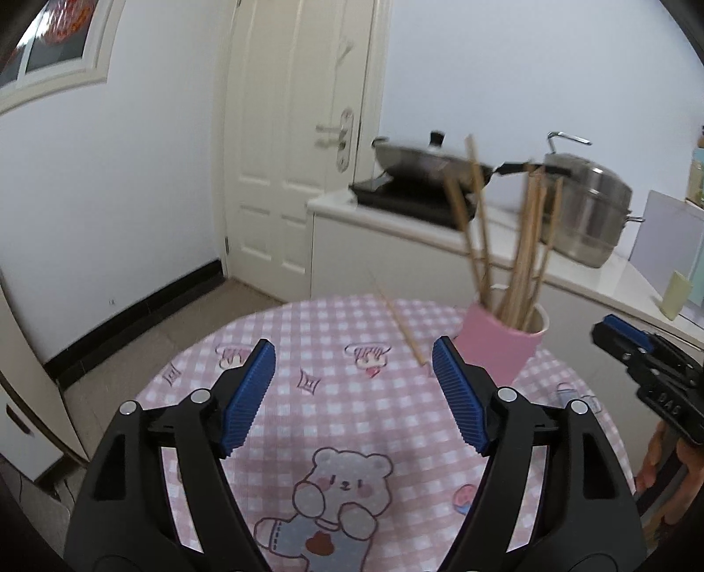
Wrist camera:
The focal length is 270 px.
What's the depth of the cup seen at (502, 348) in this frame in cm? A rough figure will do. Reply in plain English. It's roughly 20cm from the lens.
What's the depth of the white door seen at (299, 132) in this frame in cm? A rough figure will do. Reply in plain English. It's roughly 104cm from the lens.
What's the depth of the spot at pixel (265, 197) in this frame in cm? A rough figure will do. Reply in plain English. It's roughly 127cm from the lens.
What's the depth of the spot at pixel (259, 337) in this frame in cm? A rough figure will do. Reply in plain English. It's roughly 30cm from the lens.
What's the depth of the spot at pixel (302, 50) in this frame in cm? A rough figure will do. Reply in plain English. It's roughly 86cm from the lens.
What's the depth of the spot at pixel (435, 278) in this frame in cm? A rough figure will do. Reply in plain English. It's roughly 52cm from the lens.
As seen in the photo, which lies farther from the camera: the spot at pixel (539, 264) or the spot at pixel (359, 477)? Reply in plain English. The spot at pixel (539, 264) is farther.
